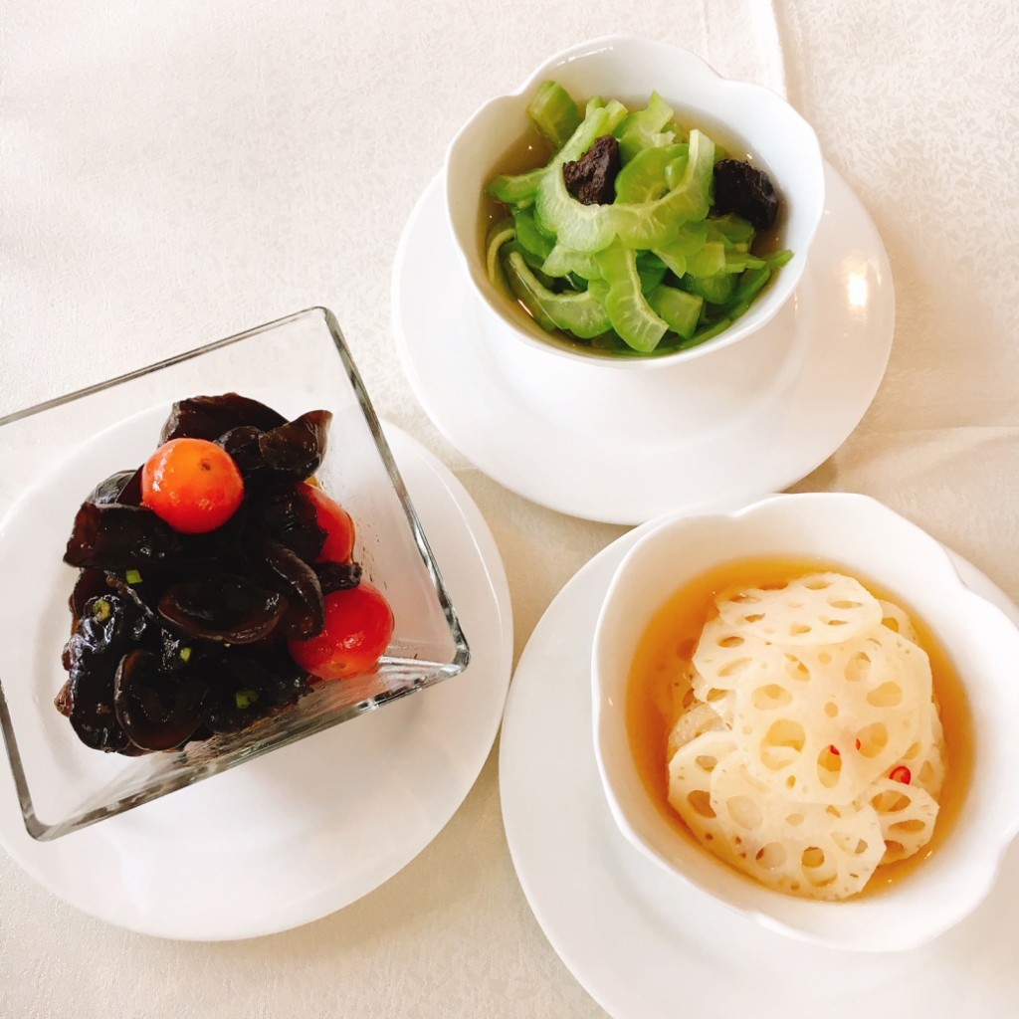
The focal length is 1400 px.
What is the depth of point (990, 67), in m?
0.488
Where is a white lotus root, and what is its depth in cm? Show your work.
Pixel: (808, 737)
Edges: (805, 579), (811, 897)
Apparent size = √((811 - 805)² + (897 - 579)²) = 318 px
Actual size ≈ 8.0 cm
Depth = focal length × actual size / apparent size = 1400 × 8.0 / 318 = 35.2 cm
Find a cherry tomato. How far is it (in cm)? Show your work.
Pixel: (347, 634)
Edges: (310, 673), (384, 595)
Apparent size = √((384 - 310)² + (673 - 595)²) = 108 px
Actual size ≈ 2.8 cm
Depth = focal length × actual size / apparent size = 1400 × 2.8 / 108 = 36.3 cm
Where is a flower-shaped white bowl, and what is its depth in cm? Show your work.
Pixel: (706, 110)
Edges: (623, 404), (660, 43)
Apparent size = √((660 - 623)² + (404 - 43)²) = 363 px
Actual size ≈ 11.0 cm
Depth = focal length × actual size / apparent size = 1400 × 11.0 / 363 = 42.4 cm
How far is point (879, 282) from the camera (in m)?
0.431
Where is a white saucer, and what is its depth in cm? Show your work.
Pixel: (662, 464)
Edges: (417, 390), (882, 374)
Apparent size = √((882 - 417)² + (390 - 374)²) = 465 px
Actual size ≈ 14.1 cm
Depth = focal length × actual size / apparent size = 1400 × 14.1 / 465 = 42.5 cm
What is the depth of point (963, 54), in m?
0.490
